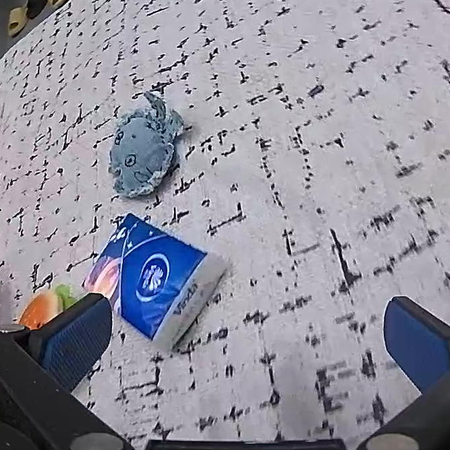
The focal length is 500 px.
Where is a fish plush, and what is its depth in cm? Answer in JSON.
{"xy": [141, 154], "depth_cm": 30.7}
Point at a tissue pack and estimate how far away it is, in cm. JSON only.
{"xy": [160, 283], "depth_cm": 23.7}
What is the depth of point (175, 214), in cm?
28.9
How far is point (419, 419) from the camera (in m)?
0.06
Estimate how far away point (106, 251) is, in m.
0.27
